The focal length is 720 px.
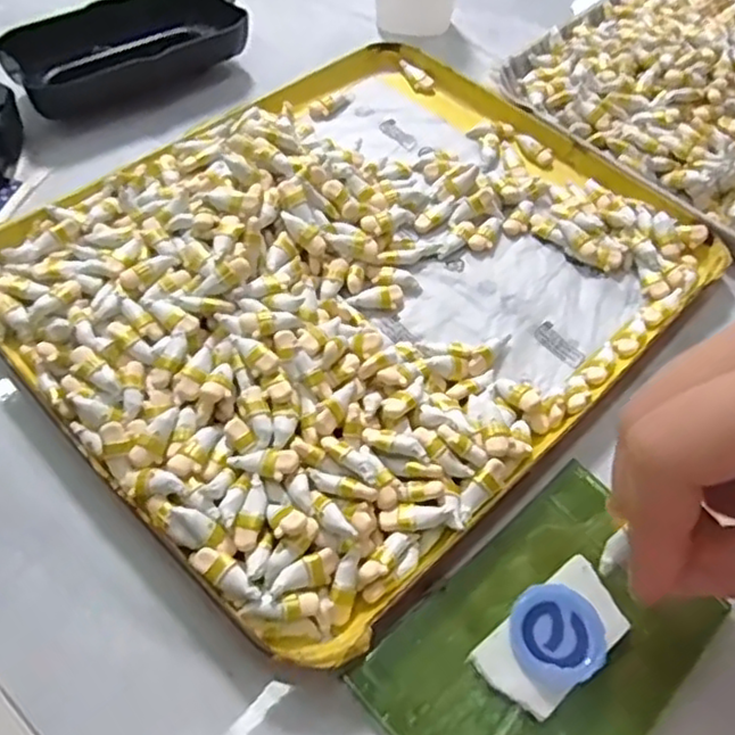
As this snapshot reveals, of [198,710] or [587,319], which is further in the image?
[587,319]

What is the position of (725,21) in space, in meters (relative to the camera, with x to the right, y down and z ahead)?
(0.182, -0.177, 0.368)

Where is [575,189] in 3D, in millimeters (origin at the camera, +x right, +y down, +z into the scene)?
(91, -78, 317)

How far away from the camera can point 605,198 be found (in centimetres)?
31.4

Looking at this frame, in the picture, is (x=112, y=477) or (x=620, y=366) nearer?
(x=112, y=477)

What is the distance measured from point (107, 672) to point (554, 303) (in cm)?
20.3

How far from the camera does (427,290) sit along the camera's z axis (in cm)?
28.4

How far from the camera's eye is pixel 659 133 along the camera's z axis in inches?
12.77

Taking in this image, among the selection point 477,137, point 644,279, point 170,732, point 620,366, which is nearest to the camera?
point 170,732

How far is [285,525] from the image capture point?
20.6cm

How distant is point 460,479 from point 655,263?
131 mm

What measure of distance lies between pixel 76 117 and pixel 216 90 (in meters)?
0.068

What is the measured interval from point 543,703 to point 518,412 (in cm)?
9.1

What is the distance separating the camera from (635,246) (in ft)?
0.968

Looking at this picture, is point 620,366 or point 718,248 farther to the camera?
point 718,248

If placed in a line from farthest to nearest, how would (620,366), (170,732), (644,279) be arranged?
(644,279) → (620,366) → (170,732)

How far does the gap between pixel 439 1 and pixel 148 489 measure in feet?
0.981

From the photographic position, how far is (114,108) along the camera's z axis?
0.336m

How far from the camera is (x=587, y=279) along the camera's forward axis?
29.5cm

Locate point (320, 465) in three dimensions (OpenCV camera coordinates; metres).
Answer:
(-0.015, 0.030, 0.220)

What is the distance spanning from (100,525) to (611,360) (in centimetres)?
18.5

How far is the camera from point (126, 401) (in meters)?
0.232

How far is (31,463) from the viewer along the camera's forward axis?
231mm
